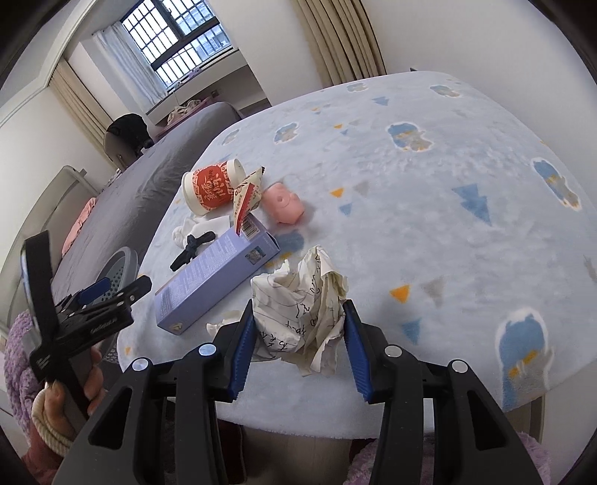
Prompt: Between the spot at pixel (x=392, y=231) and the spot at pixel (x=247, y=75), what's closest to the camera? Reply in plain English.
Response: The spot at pixel (x=392, y=231) is nearer.

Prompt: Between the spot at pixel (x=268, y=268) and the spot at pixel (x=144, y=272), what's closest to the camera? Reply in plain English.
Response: The spot at pixel (x=268, y=268) is nearer.

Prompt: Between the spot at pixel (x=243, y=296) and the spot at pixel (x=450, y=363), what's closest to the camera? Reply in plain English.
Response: The spot at pixel (x=450, y=363) is nearer.

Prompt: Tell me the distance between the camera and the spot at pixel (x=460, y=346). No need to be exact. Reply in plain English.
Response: I'd say 119 millimetres.

